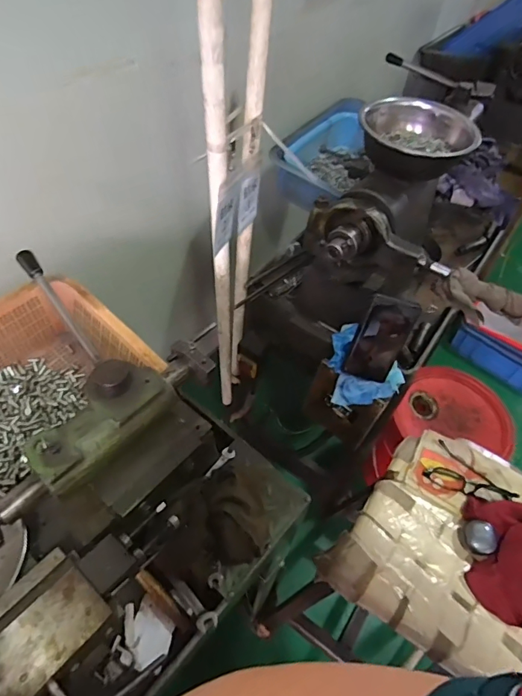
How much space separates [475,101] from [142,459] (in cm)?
102.2

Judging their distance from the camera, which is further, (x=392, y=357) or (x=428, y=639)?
(x=392, y=357)

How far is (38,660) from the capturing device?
1.185ft

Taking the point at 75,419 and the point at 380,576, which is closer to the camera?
the point at 75,419

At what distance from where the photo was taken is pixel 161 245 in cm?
116.0

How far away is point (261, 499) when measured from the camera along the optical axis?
61.3 cm

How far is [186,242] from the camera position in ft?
3.990

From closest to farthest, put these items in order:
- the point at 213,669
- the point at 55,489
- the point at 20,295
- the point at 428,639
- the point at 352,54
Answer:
the point at 55,489
the point at 428,639
the point at 20,295
the point at 213,669
the point at 352,54

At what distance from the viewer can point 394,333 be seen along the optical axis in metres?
0.701

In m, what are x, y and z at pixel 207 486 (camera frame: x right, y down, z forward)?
(-0.073, 0.187, 0.618)

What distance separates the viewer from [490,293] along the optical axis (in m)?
0.651

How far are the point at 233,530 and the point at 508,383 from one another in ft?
5.015

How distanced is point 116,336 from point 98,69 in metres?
0.449

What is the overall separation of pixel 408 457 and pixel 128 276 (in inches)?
29.95

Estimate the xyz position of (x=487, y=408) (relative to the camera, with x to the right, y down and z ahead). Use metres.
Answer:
(0.584, 0.156, 1.182)

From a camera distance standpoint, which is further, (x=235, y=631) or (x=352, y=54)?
(x=352, y=54)

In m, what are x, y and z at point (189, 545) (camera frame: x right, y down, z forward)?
(-0.089, 0.247, 0.573)

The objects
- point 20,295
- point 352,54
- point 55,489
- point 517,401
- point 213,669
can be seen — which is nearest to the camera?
point 55,489

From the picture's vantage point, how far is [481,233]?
115.0 centimetres

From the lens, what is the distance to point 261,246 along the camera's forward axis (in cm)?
158.4

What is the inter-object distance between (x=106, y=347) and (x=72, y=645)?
1.409ft

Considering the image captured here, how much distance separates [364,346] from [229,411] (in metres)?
0.607

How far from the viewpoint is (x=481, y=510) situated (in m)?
0.663
